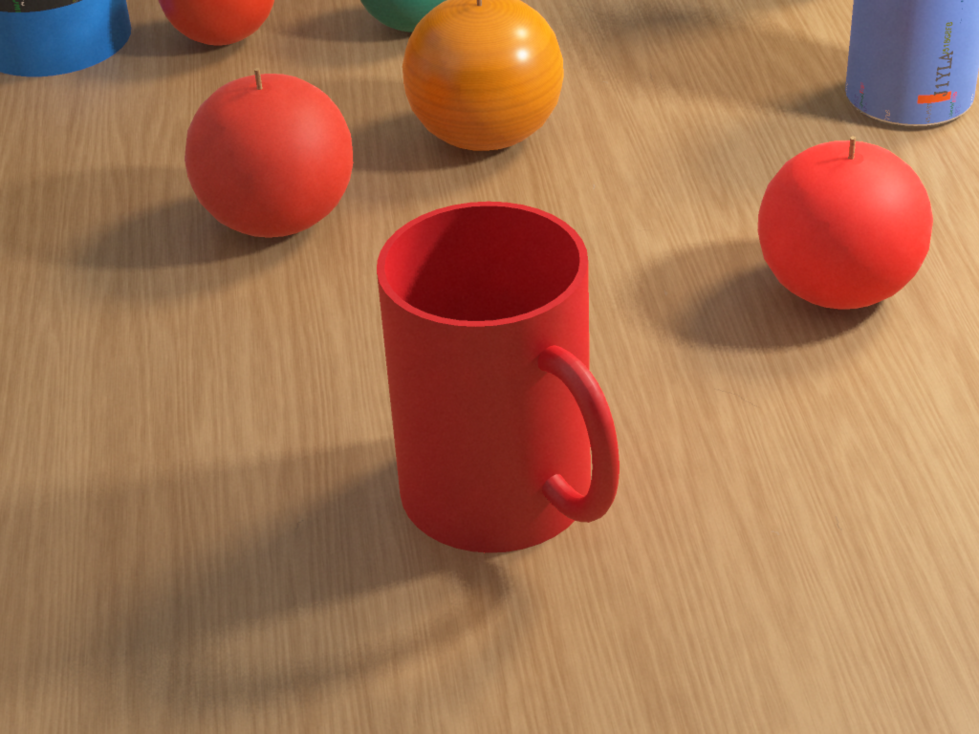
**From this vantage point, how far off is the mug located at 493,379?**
642 millimetres

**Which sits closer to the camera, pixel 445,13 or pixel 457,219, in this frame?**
pixel 457,219

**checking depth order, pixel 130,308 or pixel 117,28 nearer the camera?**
pixel 130,308

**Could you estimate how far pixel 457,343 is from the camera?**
632 millimetres

